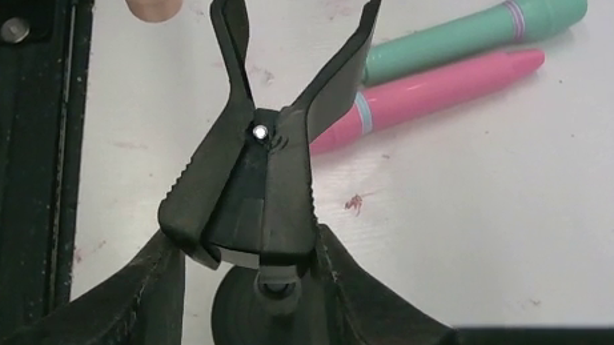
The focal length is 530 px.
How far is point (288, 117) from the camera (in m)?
0.16
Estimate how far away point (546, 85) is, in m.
0.46
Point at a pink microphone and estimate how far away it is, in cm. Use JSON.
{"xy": [428, 96], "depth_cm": 42.9}
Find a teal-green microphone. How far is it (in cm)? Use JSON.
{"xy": [474, 29], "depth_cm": 44.6}
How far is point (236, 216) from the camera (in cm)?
13.8
